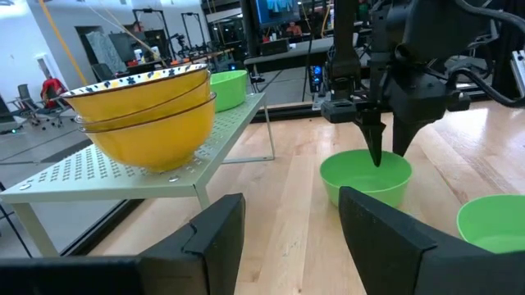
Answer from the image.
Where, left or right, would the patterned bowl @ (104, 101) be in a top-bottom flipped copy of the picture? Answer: left
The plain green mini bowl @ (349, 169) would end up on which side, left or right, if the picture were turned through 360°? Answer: right
